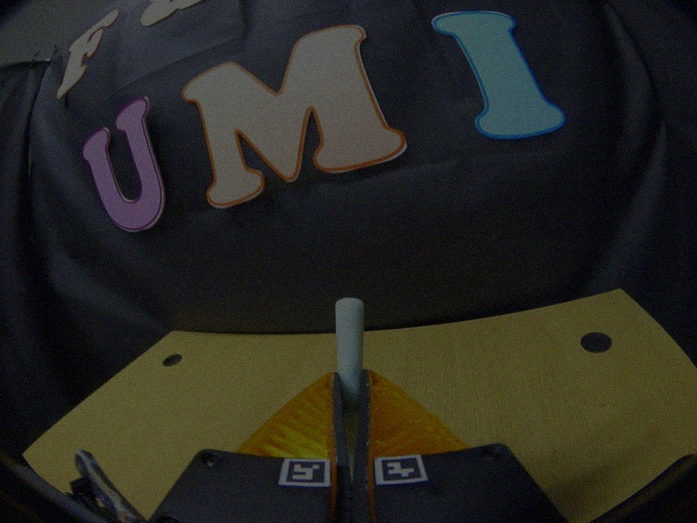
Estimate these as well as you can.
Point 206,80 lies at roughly 41.0 cm from the camera.
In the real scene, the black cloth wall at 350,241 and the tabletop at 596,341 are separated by 42.5 cm, point to point.
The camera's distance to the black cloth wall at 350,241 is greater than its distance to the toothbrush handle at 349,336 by 33.8 cm.
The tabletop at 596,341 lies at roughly 29.9 cm from the camera.
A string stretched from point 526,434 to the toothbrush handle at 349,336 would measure 26.7 cm.
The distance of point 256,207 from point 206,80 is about 30.9 cm.
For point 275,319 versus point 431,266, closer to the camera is point 431,266.
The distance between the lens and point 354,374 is 13.0 cm.
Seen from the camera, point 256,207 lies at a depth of 47.7 cm.
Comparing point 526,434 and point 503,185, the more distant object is point 503,185.
